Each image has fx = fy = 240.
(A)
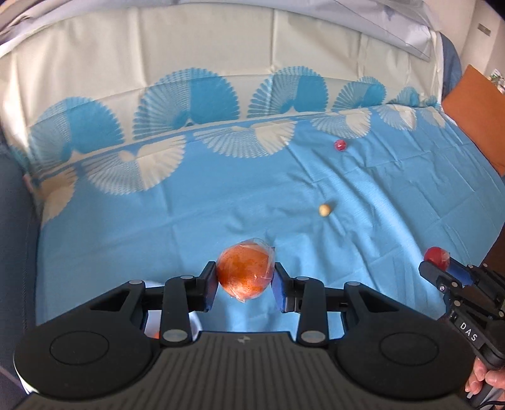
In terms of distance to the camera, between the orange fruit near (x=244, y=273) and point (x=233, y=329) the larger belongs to point (x=233, y=329).
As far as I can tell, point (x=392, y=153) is 58.8 cm from the camera.
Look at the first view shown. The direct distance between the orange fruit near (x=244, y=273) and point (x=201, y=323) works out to 25.5 cm.
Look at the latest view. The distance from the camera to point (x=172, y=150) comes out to 53.0 cm.
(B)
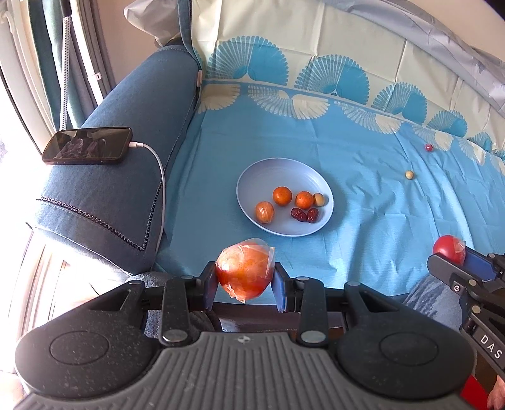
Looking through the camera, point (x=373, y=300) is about 8.0 cm away.
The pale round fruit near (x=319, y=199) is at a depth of 45.5 cm.
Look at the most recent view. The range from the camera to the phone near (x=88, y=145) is 30.0 cm.
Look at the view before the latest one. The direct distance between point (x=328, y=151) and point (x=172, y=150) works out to 38.6 cm.
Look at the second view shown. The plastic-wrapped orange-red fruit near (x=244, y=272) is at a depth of 13.3 cm.
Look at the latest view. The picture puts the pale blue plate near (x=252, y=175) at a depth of 48.5 cm.
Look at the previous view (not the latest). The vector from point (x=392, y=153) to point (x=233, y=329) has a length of 63.5 cm.
